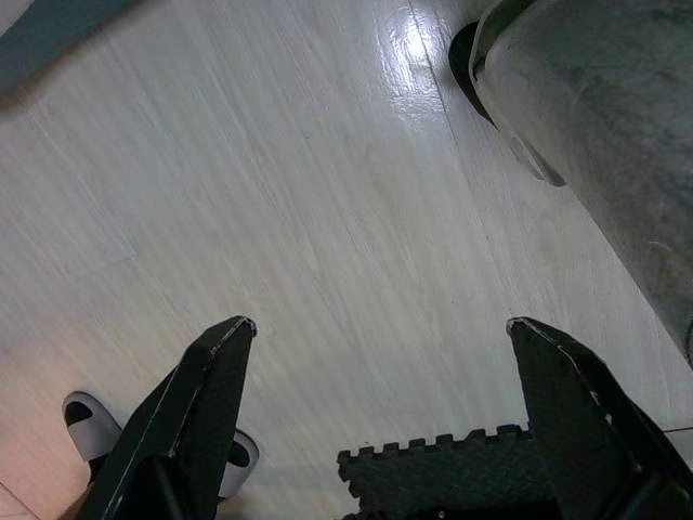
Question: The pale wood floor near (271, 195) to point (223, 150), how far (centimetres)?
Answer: 8.5 centimeters

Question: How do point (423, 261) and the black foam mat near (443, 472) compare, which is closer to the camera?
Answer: Point (423, 261)

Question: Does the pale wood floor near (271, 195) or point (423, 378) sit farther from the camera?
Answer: Point (423, 378)

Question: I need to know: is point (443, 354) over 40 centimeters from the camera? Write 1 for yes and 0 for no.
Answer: 1

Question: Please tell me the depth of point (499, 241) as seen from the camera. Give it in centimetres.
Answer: 60.1 centimeters

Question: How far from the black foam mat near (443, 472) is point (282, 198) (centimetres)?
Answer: 54.6 centimeters

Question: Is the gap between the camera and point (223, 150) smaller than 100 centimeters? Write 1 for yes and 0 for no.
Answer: 1

